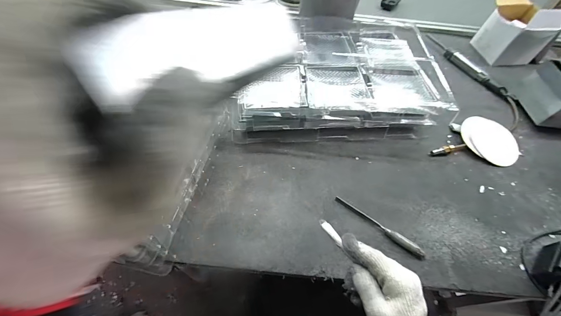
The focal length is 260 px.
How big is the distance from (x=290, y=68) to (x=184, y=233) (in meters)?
0.425

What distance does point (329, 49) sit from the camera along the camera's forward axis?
2.311 feet

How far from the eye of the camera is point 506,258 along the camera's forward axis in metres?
0.480

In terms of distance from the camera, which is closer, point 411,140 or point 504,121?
point 411,140

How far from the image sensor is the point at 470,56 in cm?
98.5

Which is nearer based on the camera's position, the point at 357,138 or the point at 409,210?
the point at 409,210

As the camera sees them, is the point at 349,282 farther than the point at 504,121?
No

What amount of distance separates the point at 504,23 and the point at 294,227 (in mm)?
943

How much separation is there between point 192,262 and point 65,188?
1.286 feet

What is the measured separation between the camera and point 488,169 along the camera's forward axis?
0.618 m

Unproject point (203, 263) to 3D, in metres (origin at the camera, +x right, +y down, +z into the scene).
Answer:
(-0.130, 0.178, 0.437)

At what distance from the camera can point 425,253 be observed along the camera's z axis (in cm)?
47.0

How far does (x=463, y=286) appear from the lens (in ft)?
1.460

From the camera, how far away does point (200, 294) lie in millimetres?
1061

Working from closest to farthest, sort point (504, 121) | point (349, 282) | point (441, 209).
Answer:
point (349, 282) → point (441, 209) → point (504, 121)

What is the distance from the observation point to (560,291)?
42.6 centimetres

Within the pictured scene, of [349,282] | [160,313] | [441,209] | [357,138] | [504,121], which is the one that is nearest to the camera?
[349,282]

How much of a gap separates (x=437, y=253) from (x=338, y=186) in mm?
213

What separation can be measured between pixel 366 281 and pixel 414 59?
23.26 inches

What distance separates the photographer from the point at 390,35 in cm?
76.1

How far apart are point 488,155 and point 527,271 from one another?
0.263m

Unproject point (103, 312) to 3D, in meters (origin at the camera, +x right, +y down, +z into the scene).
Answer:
(-0.706, 0.615, 1.028)

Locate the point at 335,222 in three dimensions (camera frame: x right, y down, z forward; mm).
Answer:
(104, 123, 489)
